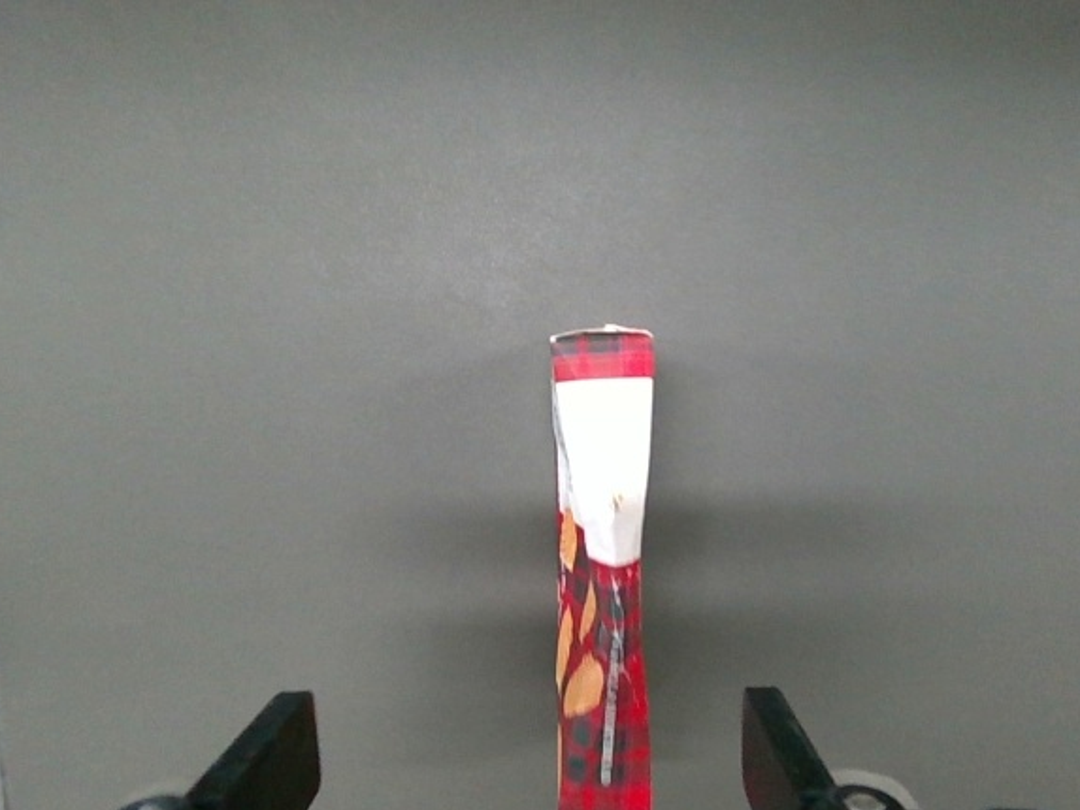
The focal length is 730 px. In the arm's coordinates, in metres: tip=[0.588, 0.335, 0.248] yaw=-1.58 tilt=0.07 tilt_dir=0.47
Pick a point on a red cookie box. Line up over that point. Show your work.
Red cookie box: pixel (605, 586)
Going straight down, the gripper lands at: (561, 539)
Offset right in the picture ≈ 0.019 m
Offset up in the picture ≈ -0.014 m
Picture right, in the arm's axes = (cos(yaw), sin(yaw)) = (cos(-1.58), sin(-1.58)) = (-0.009, -1.000)
Picture up, in the arm's axes = (-sin(yaw), cos(yaw)) = (1.000, -0.009)
Move = offset right · picture right + offset up · picture up = 0.019 · (-0.009, -1.000) + (-0.014) · (1.000, -0.009) = (-0.014, -0.019) m
Target = tip + move = (0.588, 0.335) + (-0.014, -0.019) = (0.574, 0.316) m
Distance to move = √((-0.014)² + (-0.019)²) = 0.024 m
Lined up to begin with (within 0.02 m)? 0.024 ≥ 0.02, so no
